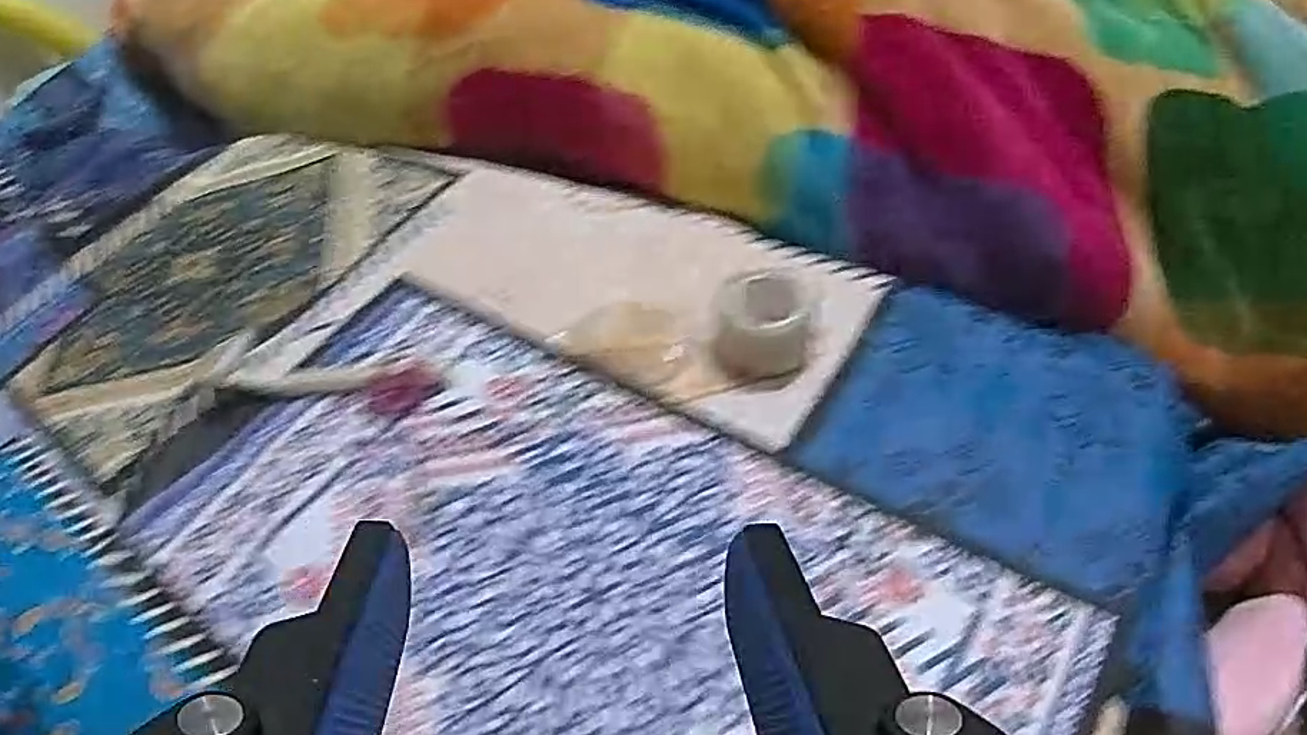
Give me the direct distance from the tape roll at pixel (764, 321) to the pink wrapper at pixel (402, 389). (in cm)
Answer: About 14.6cm
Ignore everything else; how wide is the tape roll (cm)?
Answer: About 3.8cm
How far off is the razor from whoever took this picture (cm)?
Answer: About 35.6cm
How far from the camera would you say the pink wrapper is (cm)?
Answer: About 35.2cm
